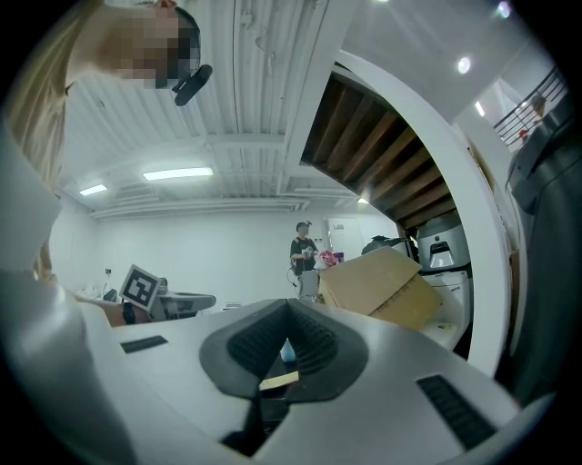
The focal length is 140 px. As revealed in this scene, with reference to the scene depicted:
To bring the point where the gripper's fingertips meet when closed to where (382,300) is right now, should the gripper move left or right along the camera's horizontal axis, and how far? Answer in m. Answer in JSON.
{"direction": "right", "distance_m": 0.367}

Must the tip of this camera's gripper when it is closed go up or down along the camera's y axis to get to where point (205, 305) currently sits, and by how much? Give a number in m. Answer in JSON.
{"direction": "down", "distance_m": 0.107}

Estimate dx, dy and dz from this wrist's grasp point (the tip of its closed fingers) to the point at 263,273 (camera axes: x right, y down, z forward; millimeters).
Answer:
(-548, 853, 2678)

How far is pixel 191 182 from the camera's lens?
7.851 feet

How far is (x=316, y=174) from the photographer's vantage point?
2269mm

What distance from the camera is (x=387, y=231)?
363.8 cm

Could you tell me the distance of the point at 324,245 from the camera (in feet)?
10.53

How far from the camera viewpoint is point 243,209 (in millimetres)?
3018

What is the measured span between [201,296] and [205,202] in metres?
2.84

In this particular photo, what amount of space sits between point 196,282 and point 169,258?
0.89 metres

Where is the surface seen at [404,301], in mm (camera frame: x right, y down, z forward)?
(513, 315, 468)

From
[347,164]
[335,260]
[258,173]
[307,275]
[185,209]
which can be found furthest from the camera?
[185,209]

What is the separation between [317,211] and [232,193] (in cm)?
215.0

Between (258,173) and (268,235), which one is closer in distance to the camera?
(258,173)

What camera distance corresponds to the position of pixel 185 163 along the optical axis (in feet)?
6.20

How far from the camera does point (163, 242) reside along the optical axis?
8.335 ft

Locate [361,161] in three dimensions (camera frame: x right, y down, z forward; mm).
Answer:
(944, -919, 1571)

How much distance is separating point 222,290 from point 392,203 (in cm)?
348.3

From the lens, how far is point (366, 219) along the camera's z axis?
3646 millimetres

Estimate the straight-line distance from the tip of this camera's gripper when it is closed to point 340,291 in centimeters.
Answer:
47.2

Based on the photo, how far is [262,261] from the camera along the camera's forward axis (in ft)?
9.40

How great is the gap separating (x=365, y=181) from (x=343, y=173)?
362 mm

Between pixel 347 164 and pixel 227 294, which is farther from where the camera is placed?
pixel 227 294

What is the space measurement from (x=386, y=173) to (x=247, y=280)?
3.05 meters

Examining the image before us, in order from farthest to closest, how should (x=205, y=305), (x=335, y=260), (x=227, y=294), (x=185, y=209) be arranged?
(x=185, y=209) > (x=227, y=294) > (x=335, y=260) > (x=205, y=305)

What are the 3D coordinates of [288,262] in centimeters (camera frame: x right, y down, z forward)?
(-2.1, 68.3, 295.2)
